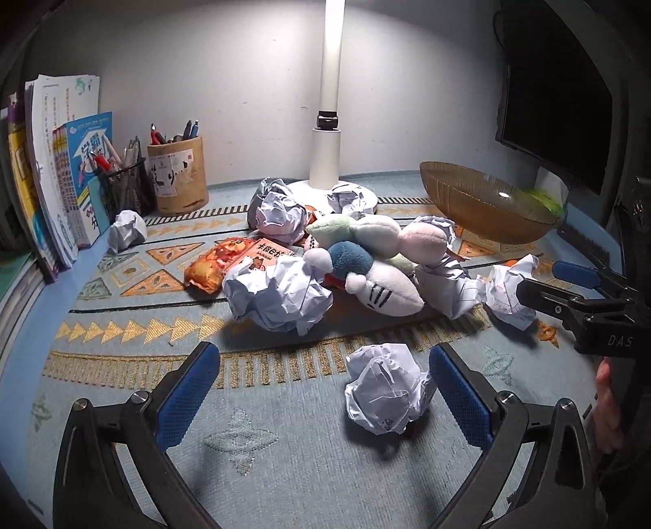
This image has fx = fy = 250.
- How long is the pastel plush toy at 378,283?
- 0.084 m
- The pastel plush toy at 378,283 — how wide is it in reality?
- 0.031 m
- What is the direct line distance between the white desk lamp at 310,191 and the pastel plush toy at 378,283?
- 0.262 m
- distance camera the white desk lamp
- 0.387 m
